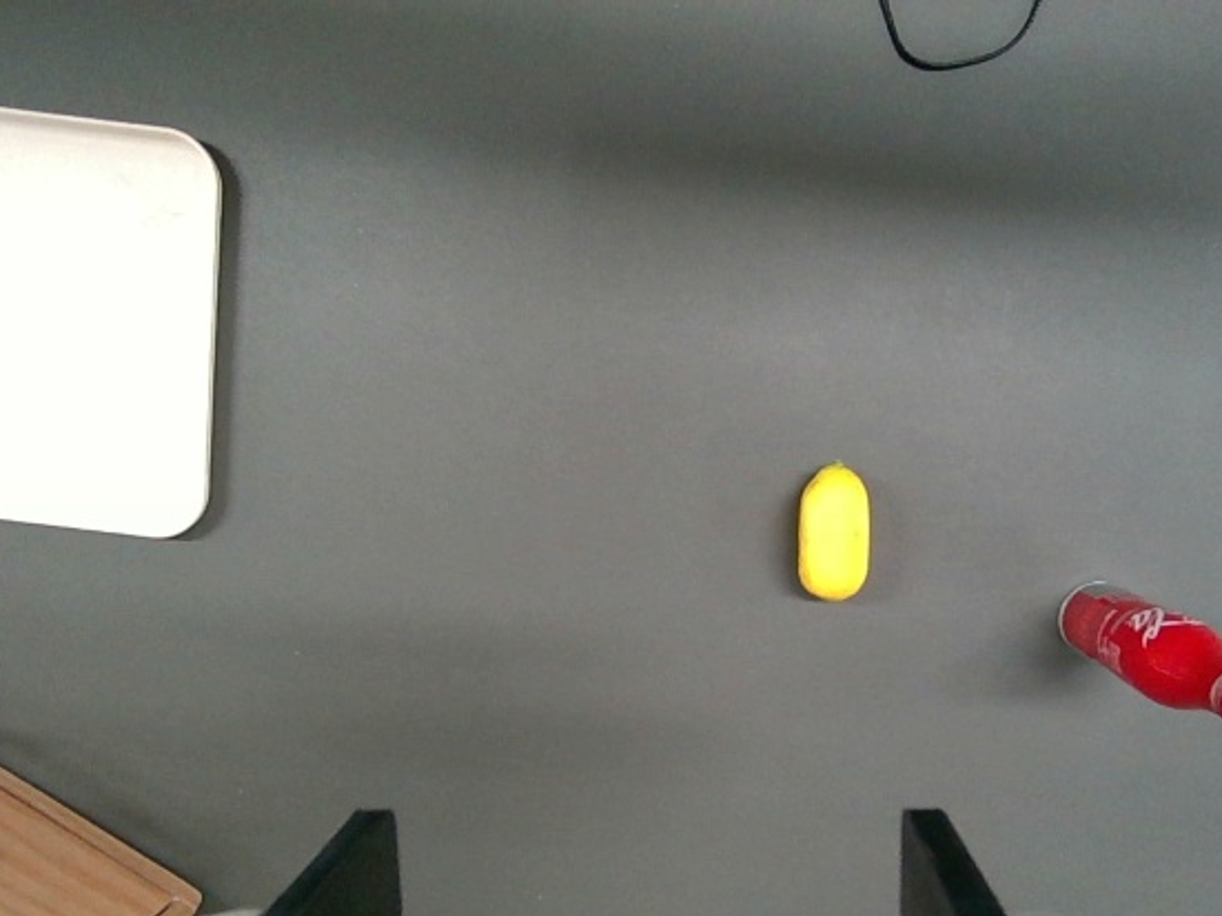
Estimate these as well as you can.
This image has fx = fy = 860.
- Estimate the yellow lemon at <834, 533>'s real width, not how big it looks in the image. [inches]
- 1.8 in
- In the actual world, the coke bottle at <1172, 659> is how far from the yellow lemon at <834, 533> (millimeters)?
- 198 mm
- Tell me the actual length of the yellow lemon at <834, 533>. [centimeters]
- 8.9 cm
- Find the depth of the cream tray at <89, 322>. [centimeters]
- 56.3 cm
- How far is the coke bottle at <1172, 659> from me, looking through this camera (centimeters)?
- 45.8 cm
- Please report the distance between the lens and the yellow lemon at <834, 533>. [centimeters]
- 53.1 cm
